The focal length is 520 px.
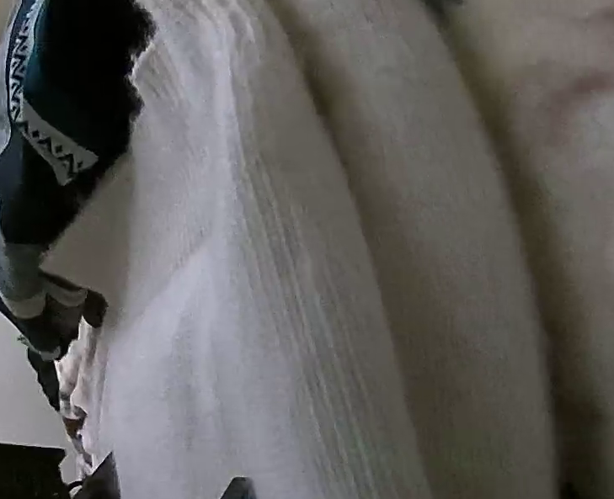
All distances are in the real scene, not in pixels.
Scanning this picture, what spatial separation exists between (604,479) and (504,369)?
0.030 metres

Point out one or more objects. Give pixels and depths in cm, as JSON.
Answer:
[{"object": "striped navy garment", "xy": [56, 60], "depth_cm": 22.0}]

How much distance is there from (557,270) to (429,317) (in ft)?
0.085

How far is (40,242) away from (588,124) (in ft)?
0.977

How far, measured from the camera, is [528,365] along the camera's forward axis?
82mm

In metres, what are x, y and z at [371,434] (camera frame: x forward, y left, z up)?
(0.080, -0.010, -0.030)

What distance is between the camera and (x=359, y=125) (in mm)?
97

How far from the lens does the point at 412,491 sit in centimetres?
7.7

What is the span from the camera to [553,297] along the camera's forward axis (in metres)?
0.087

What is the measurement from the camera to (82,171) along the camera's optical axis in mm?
250

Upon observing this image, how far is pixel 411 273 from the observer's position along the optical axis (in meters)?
0.088

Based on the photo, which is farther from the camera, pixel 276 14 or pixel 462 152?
pixel 276 14

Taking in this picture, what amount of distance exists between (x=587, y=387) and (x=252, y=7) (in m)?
0.106

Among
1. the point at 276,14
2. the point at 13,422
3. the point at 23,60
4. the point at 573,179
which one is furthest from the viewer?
the point at 13,422

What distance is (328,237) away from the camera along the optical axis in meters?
0.090

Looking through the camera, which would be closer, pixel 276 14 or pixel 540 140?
pixel 540 140

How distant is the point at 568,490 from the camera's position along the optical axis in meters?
0.082

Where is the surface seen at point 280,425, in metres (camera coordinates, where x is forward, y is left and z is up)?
(0.088, 0.005, -0.031)
